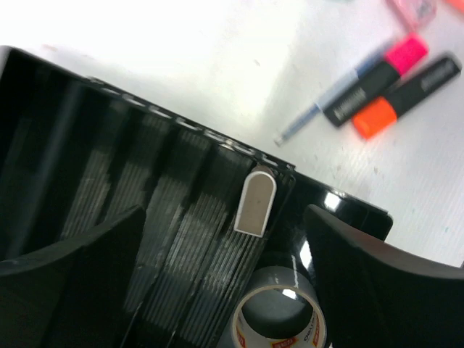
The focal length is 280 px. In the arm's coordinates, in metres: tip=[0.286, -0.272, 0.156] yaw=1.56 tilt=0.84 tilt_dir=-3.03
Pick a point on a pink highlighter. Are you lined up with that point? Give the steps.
Pink highlighter: pixel (416, 14)
Where the gripper would land if it went straight down: (241, 202)
Gap right in the picture ≈ 0.158 m
Gap up in the picture ≈ 0.173 m
Picture right, in the arm's axes = (cos(yaw), sin(yaw)) = (cos(1.56), sin(1.56)) = (0.011, 1.000)
Picture up, in the arm's axes = (-sin(yaw), cos(yaw)) = (-1.000, 0.011)
Move = gap right · picture right + gap up · picture up = 0.158 · (0.011, 1.000) + 0.173 · (-1.000, 0.011) = (-0.171, 0.160) m
Target = tip + move = (0.286, -0.272) + (-0.171, 0.160) = (0.115, -0.112) m
Distance to move = √((-0.171)² + 0.160²) = 0.234 m
Lined up (within 0.02 m)? 0.234 ≥ 0.02, so no
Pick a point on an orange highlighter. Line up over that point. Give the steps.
Orange highlighter: pixel (382, 112)
Where the gripper would land if it went straight down: (241, 202)
Gap right in the picture ≈ 0.129 m
Gap up in the picture ≈ 0.083 m
Picture right, in the arm's axes = (cos(yaw), sin(yaw)) = (cos(1.56), sin(1.56)) = (0.011, 1.000)
Picture up, in the arm's axes = (-sin(yaw), cos(yaw)) = (-1.000, 0.011)
Move = gap right · picture right + gap up · picture up = 0.129 · (0.011, 1.000) + 0.083 · (-1.000, 0.011) = (-0.082, 0.130) m
Target = tip + move = (0.286, -0.272) + (-0.082, 0.130) = (0.204, -0.142) m
Distance to move = √((-0.082)² + 0.130²) = 0.154 m
Lined up to begin with (within 0.02 m)? 0.154 ≥ 0.02, so no
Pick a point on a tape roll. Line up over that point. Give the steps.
Tape roll: pixel (274, 278)
Where the gripper would land if it went straight down: (241, 202)
Gap right in the picture ≈ 0.030 m
Gap up in the picture ≈ -0.071 m
Picture right, in the arm's axes = (cos(yaw), sin(yaw)) = (cos(1.56), sin(1.56)) = (0.011, 1.000)
Picture up, in the arm's axes = (-sin(yaw), cos(yaw)) = (-1.000, 0.011)
Move = gap right · picture right + gap up · picture up = 0.030 · (0.011, 1.000) + (-0.071) · (-1.000, 0.011) = (0.071, 0.029) m
Target = tip + move = (0.286, -0.272) + (0.071, 0.029) = (0.357, -0.243) m
Distance to move = √(0.071² + 0.029²) = 0.077 m
Lined up to begin with (within 0.02 m)? 0.077 ≥ 0.02, so no
